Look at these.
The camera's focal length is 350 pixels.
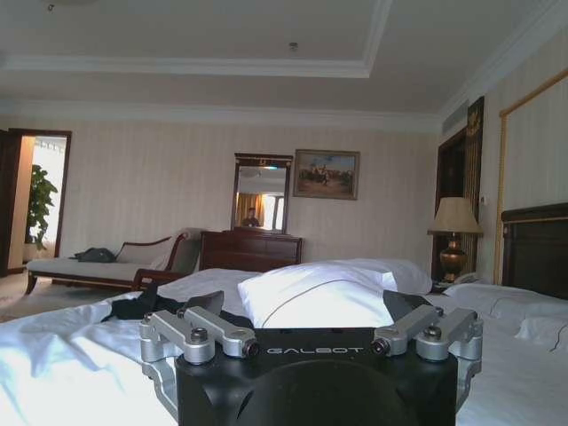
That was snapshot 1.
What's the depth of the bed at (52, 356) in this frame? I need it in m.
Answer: 0.75 meters
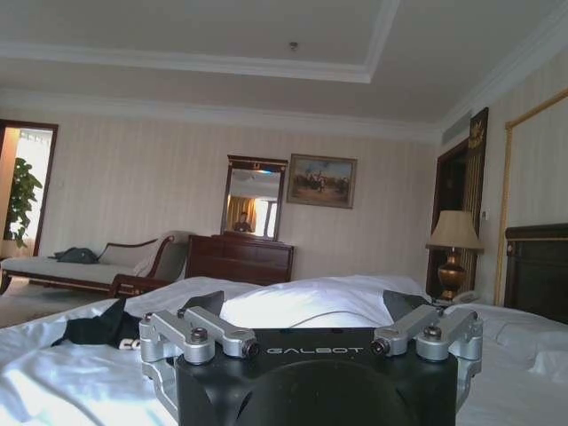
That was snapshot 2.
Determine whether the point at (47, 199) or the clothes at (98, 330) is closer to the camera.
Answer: The clothes at (98, 330)
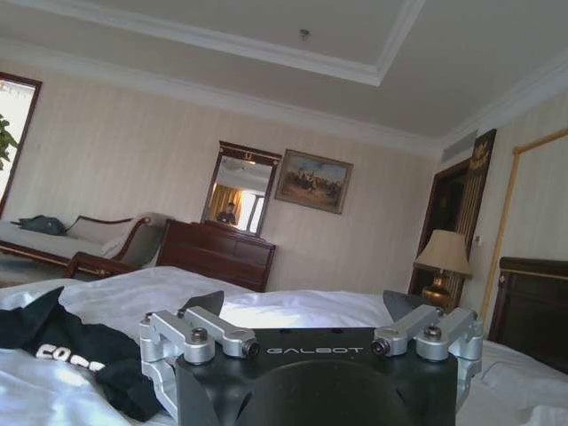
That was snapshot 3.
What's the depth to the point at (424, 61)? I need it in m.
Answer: 2.52 meters
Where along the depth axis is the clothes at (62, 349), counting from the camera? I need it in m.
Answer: 0.66 meters
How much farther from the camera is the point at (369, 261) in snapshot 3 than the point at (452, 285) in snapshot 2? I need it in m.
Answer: 1.15 meters
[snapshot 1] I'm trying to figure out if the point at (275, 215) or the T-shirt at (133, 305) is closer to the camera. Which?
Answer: The T-shirt at (133, 305)
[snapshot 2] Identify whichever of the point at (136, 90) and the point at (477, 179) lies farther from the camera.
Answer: The point at (136, 90)
